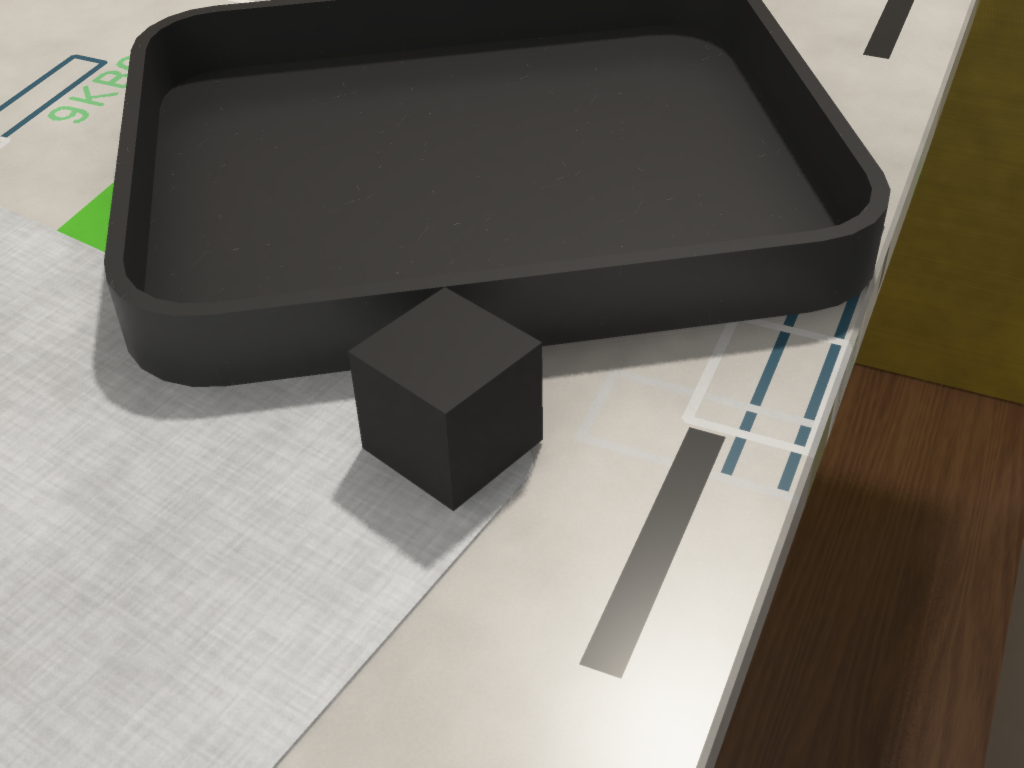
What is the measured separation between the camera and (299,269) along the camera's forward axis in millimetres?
488

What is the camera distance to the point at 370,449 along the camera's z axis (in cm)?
41.5

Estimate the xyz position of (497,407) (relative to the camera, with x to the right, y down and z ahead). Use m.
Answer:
(-0.004, 0.007, 0.389)

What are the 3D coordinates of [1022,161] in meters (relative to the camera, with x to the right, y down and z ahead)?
(0.556, -0.242, 1.363)

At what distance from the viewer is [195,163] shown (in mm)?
547

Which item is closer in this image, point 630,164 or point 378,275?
point 378,275

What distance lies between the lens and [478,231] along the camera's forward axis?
0.50m

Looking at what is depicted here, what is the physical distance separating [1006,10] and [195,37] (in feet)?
3.16

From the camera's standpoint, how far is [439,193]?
52.5cm

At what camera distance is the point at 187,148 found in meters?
0.56

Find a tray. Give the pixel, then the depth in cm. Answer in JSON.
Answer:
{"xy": [472, 176], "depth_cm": 53.4}

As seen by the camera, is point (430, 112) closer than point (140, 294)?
No

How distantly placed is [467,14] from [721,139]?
148mm

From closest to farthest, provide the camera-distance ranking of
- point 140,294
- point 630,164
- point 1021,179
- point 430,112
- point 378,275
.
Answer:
point 140,294 → point 378,275 → point 630,164 → point 430,112 → point 1021,179

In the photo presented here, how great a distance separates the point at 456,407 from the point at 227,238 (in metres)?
0.18

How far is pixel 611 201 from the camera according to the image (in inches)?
20.37

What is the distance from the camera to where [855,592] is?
1.36m

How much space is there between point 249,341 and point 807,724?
0.96 metres
